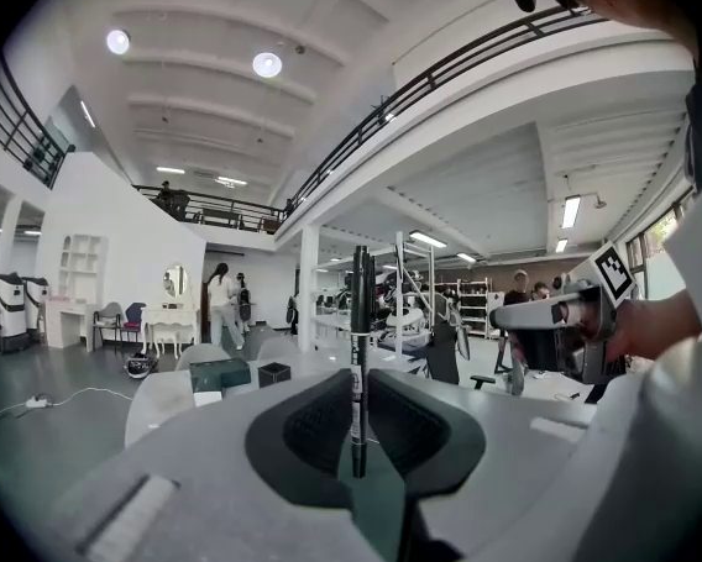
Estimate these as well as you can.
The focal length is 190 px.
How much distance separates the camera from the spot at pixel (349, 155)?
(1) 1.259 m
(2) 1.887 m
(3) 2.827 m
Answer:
(3) 2.827 m
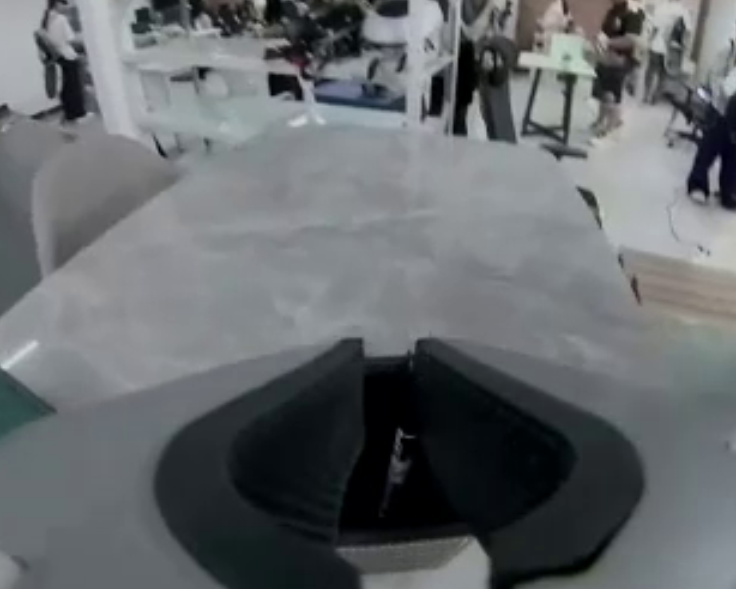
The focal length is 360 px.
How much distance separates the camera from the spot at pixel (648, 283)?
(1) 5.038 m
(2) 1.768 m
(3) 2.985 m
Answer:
(2) 1.768 m
